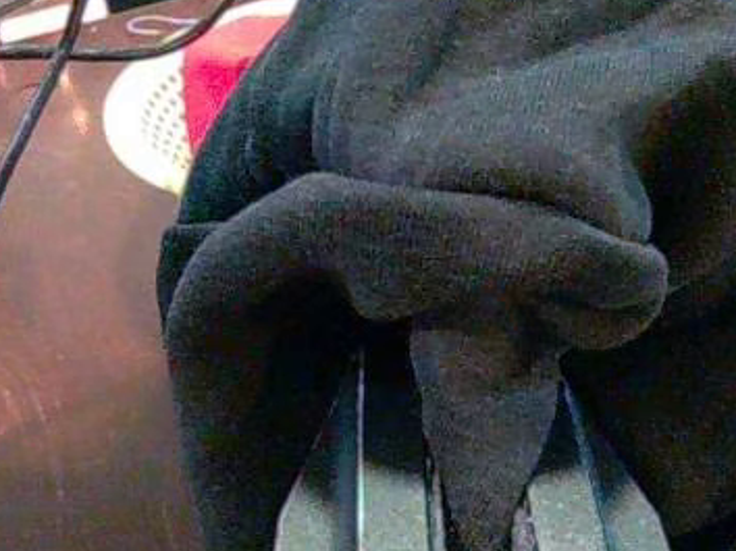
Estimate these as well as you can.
| depth reading for the spot at (244, 377) (millimeters) | 91 |
| depth to the spot at (233, 450) (millimeters) | 96 |
| the spot at (724, 229) range from camera (millimeters) | 91 |
| the spot at (396, 115) z-depth (millimeters) | 84 |
| the spot at (724, 184) depth (from camera) (millimeters) | 90 |
| the spot at (518, 221) camera depth (millimeters) | 71 |
| the spot at (190, 354) camera range (millimeters) | 89 |
